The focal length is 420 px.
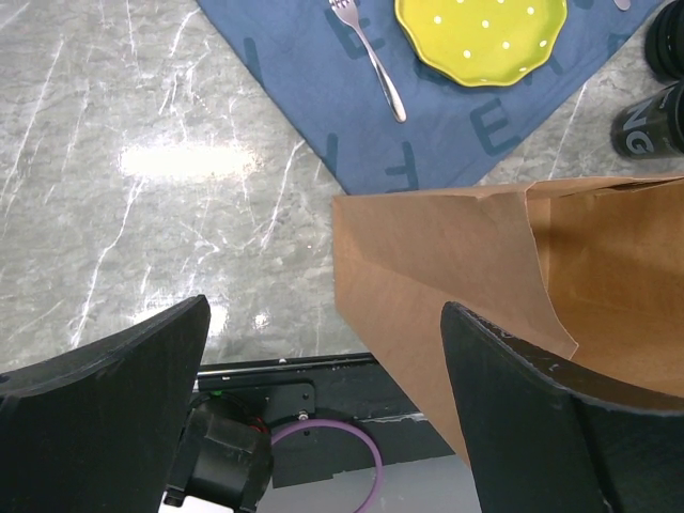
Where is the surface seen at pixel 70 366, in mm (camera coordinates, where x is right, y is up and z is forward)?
(-55, -22, 84)

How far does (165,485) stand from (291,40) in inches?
16.05

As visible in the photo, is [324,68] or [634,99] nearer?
[324,68]

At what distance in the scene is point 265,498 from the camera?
0.45 meters

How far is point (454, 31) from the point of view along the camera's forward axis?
0.44 metres

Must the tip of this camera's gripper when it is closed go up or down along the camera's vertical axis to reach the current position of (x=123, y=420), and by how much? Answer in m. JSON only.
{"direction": "down", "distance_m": 0.018}

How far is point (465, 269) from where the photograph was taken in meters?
0.19

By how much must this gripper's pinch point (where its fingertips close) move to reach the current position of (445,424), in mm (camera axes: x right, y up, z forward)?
(58, -65, 57)

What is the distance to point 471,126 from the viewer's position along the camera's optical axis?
45.8 centimetres

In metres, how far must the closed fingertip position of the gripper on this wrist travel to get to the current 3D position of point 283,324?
0.30

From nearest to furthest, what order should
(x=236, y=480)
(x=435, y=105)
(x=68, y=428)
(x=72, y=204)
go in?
(x=68, y=428) < (x=236, y=480) < (x=72, y=204) < (x=435, y=105)

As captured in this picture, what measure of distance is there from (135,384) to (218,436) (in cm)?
24.2

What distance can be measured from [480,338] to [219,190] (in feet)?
1.17

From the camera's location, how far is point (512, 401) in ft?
0.29

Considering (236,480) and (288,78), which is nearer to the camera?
(236,480)

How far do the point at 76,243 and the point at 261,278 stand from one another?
17.8 cm

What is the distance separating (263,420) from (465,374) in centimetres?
36.3

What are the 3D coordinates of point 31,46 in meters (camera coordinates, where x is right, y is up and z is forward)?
(-0.280, 0.193, 0.376)

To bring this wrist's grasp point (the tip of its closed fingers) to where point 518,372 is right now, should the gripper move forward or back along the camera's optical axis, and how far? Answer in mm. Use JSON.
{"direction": "back", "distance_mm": 64}

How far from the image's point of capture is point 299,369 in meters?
0.45

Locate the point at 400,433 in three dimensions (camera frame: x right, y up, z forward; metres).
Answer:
(0.067, -0.196, 0.469)

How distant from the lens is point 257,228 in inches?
16.82

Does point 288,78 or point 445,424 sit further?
point 288,78

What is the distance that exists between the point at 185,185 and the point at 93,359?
35.0cm

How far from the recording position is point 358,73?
16.78 inches

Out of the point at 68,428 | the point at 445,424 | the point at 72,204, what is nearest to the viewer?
the point at 68,428

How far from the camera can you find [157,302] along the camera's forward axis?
0.41m
